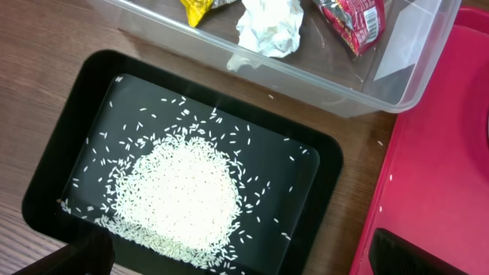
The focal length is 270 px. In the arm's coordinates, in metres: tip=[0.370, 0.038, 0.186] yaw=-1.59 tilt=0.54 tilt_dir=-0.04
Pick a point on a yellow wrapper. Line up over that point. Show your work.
Yellow wrapper: pixel (199, 11)
Where the gripper would land: (240, 194)
Error right in the image ≈ -0.047 m
Error up in the image ≈ 0.196 m
Image right, in the arm's axes = (cos(yaw), sin(yaw)) = (cos(-1.59), sin(-1.59)) = (-0.019, -1.000)
Image up, in the arm's axes = (-sin(yaw), cos(yaw)) = (1.000, -0.019)
Move = error right × image right + error up × image up = -0.047 × (-0.019, -1.000) + 0.196 × (1.000, -0.019) = (0.197, 0.043) m
New position = tip + move = (0.370, 0.038) + (0.197, 0.043) = (0.567, 0.081) m
Length of the move = √(0.197² + 0.043²) = 0.202 m
Lined up to begin with (within 0.02 m)? 0.202 ≥ 0.02, so no
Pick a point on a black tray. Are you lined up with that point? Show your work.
Black tray: pixel (271, 260)
Where the gripper would land: (240, 194)
Error right in the image ≈ 0.034 m
Error up in the image ≈ -0.069 m
Image right, in the arm's axes = (cos(yaw), sin(yaw)) = (cos(-1.59), sin(-1.59)) = (-0.019, -1.000)
Image up, in the arm's axes = (-sin(yaw), cos(yaw)) = (1.000, -0.019)
Move = error right × image right + error up × image up = 0.034 × (-0.019, -1.000) + (-0.069) × (1.000, -0.019) = (-0.070, -0.033) m
New position = tip + move = (0.370, 0.038) + (-0.070, -0.033) = (0.300, 0.005) m
Length of the move = √((-0.070)² + (-0.033)²) = 0.077 m
Lined up (within 0.02 m)? 0.077 ≥ 0.02, so no
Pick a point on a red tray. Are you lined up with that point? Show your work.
Red tray: pixel (438, 203)
Where the gripper would land: (240, 194)
Error right in the image ≈ 0.220 m
Error up in the image ≈ -0.008 m
Image right, in the arm's axes = (cos(yaw), sin(yaw)) = (cos(-1.59), sin(-1.59)) = (-0.019, -1.000)
Image up, in the arm's axes = (-sin(yaw), cos(yaw)) = (1.000, -0.019)
Move = error right × image right + error up × image up = 0.220 × (-0.019, -1.000) + (-0.008) × (1.000, -0.019) = (-0.012, -0.220) m
New position = tip + move = (0.370, 0.038) + (-0.012, -0.220) = (0.358, -0.182) m
Length of the move = √((-0.012)² + (-0.220)²) = 0.220 m
Lined up (within 0.02 m)? 0.220 ≥ 0.02, so no
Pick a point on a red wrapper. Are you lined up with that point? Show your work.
Red wrapper: pixel (355, 16)
Where the gripper would land: (240, 194)
Error right in the image ≈ 0.108 m
Error up in the image ≈ 0.174 m
Image right, in the arm's axes = (cos(yaw), sin(yaw)) = (cos(-1.59), sin(-1.59)) = (-0.019, -1.000)
Image up, in the arm's axes = (-sin(yaw), cos(yaw)) = (1.000, -0.019)
Move = error right × image right + error up × image up = 0.108 × (-0.019, -1.000) + 0.174 × (1.000, -0.019) = (0.172, -0.111) m
New position = tip + move = (0.370, 0.038) + (0.172, -0.111) = (0.542, -0.073) m
Length of the move = √(0.172² + (-0.111)²) = 0.205 m
Lined up (within 0.02 m)? 0.205 ≥ 0.02, so no
